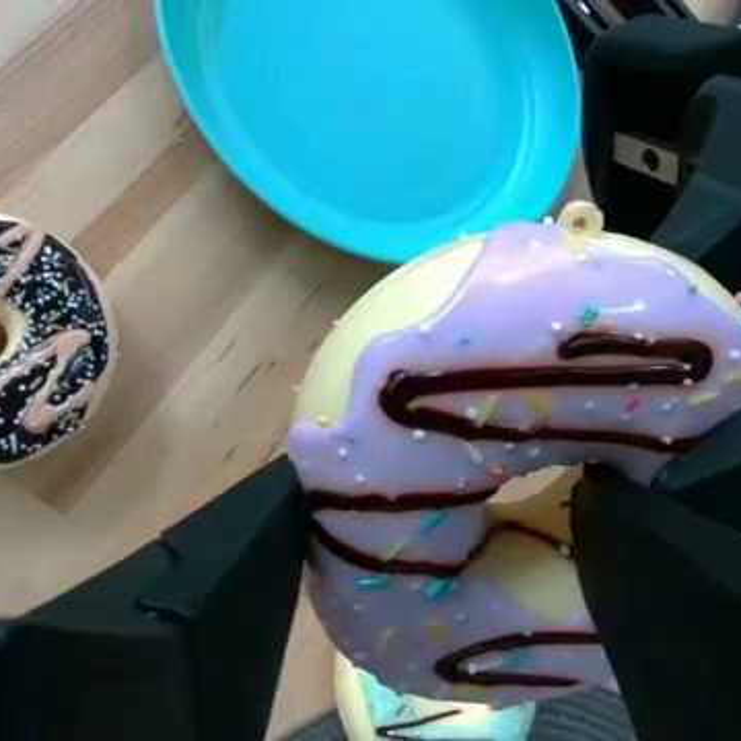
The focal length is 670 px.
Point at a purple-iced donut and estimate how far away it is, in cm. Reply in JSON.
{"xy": [552, 350], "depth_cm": 8.7}
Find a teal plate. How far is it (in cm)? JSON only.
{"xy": [367, 103], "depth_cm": 29.7}
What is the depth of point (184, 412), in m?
0.251
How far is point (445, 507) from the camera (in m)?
0.095
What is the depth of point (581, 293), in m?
0.086
